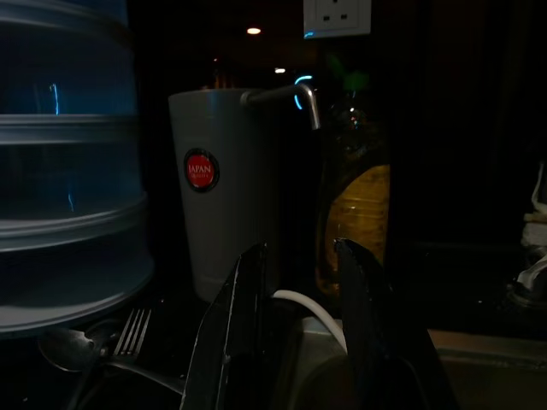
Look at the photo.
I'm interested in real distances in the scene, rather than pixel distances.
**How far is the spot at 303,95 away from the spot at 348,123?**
Roughly 12.4 cm

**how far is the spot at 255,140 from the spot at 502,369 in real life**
Roughly 35.9 cm

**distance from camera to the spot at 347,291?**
Roughly 9.3 cm

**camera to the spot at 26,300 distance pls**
Roughly 40.1 cm

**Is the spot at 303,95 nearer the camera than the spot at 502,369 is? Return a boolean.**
True

